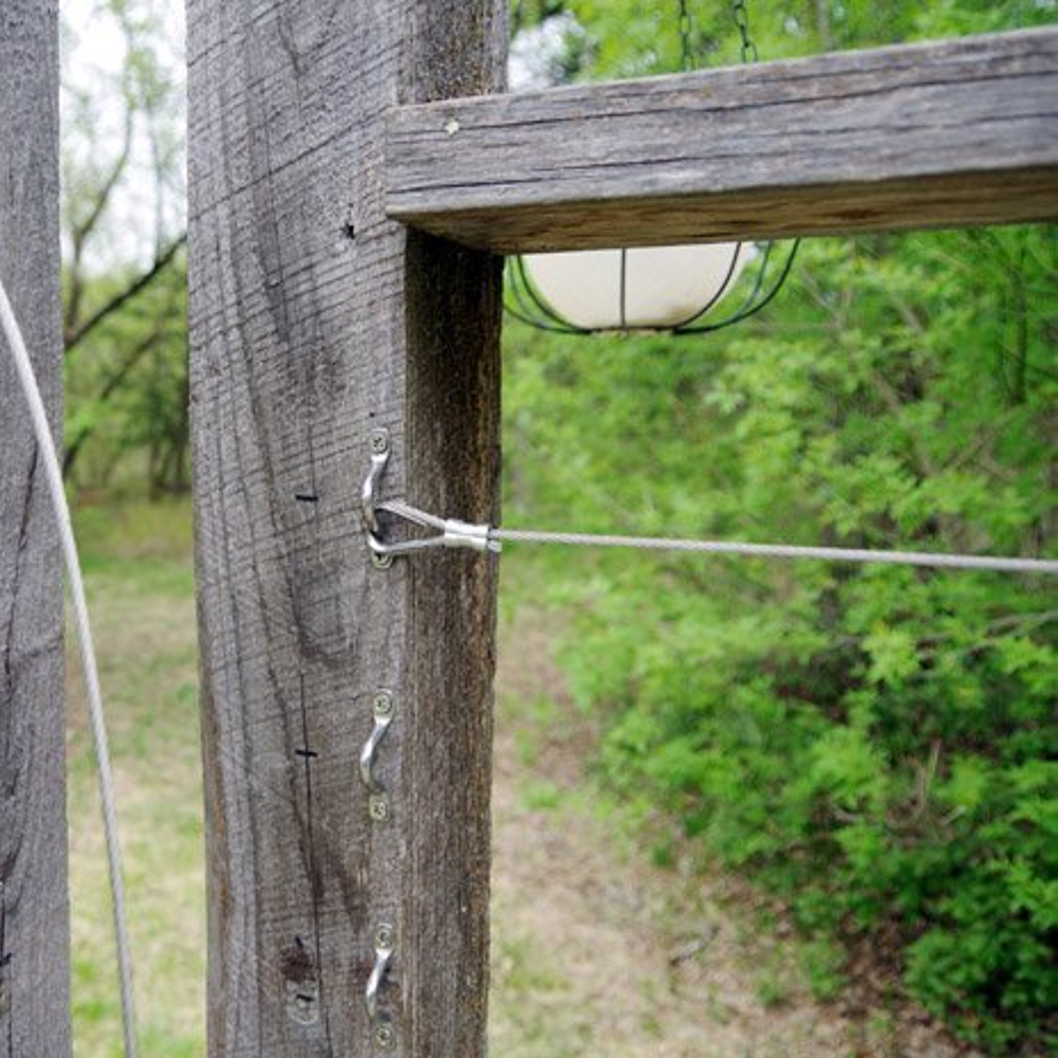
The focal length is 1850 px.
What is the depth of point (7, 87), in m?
0.875
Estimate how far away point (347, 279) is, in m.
0.796
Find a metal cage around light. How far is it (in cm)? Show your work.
Position in the image: (646, 288)
Edge pixels: (505, 297), (790, 272)
Apparent size = √((790 − 505)² + (297 − 272)²) = 286 px
Real size ≈ 20.3 cm
Distance = focal length × real size ÷ apparent size = 1850 × 20.3 ÷ 286 = 131.3 cm
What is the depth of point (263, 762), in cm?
82.4
